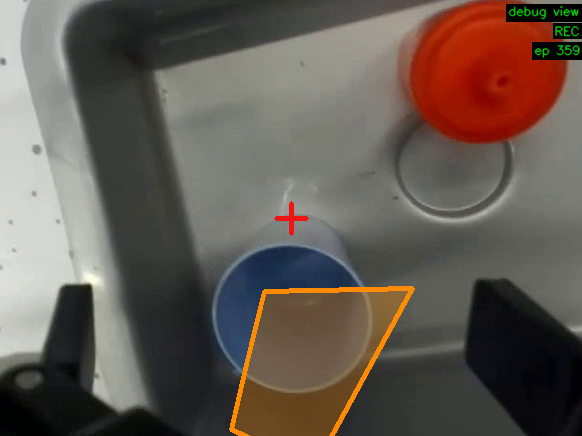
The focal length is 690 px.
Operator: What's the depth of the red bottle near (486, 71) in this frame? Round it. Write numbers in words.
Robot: Seventeen centimetres
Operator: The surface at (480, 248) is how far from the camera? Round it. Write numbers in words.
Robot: Twenty-eight centimetres
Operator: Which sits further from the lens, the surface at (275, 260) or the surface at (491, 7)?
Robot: The surface at (275, 260)
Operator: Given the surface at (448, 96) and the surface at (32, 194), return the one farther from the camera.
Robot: The surface at (32, 194)
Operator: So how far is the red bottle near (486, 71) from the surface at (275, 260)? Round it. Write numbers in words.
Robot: Twelve centimetres
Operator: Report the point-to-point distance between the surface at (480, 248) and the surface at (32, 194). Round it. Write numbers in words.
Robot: Seventeen centimetres
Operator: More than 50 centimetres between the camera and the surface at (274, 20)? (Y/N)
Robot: N
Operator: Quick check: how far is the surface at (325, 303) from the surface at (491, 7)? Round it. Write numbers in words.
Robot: Thirteen centimetres
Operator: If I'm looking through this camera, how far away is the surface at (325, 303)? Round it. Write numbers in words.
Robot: Twenty-seven centimetres
